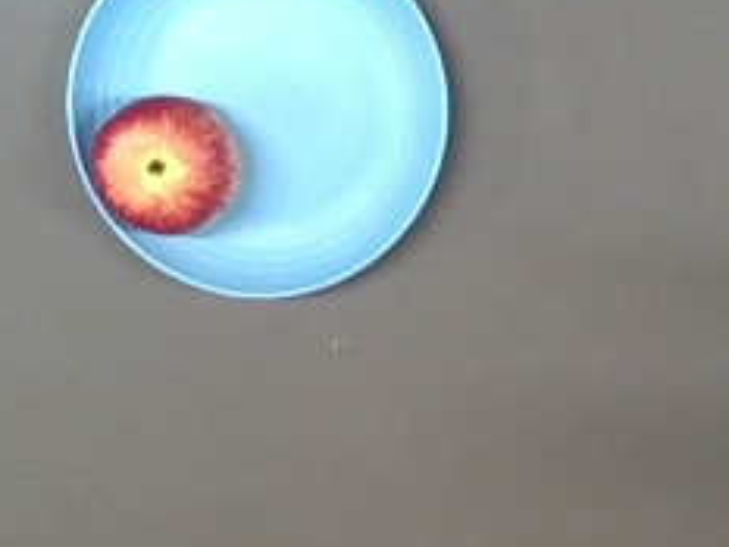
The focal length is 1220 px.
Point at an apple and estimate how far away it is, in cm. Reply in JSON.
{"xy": [164, 154], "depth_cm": 59.4}
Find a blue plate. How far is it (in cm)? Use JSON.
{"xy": [261, 17], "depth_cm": 64.0}
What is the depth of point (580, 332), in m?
0.673
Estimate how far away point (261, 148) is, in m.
0.649
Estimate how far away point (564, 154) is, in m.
0.660
